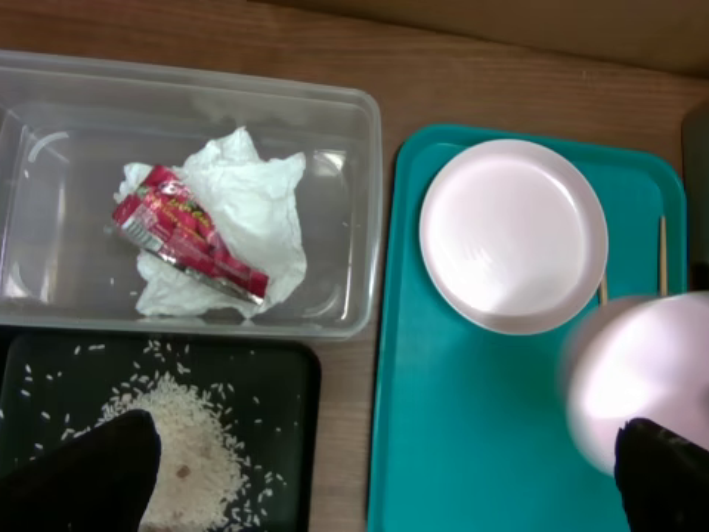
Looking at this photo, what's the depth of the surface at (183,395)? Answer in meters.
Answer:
0.421 m.
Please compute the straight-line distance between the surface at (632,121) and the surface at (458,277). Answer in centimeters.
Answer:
26.4 cm.
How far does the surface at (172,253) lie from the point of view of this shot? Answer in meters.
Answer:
0.389 m.
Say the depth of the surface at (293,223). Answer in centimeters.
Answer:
43.4 cm.
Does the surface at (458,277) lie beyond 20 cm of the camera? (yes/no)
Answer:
Yes.
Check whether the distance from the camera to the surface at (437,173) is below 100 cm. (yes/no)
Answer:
Yes.
